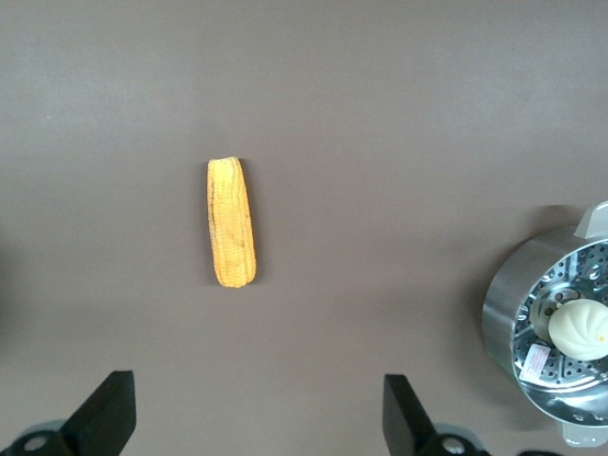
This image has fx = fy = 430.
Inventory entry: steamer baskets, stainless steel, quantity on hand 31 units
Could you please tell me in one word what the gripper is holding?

Nothing

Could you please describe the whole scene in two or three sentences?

A yellow corn cob lies on a smooth grey surface, left of the middle of the view. At the right edge, partly cut off, is a round metal pot with pale handles and a perforated inside, holding a white, swirled item that looks like a bun. Two dark gripper fingers reach in from the bottom edge, spread apart.

Depth of the white bun at [584, 328] from the viewer? Answer in a sentence.

The depth of the white bun at [584, 328] is 0.523 meters.

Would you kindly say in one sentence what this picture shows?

The picture shows a yellow ear of corn on a plain grey surface, with a metal pot holding a white bun-like item at the right edge and two dark gripper fingers at the bottom.

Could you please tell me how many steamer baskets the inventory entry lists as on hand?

The entry lists 31 units on hand.

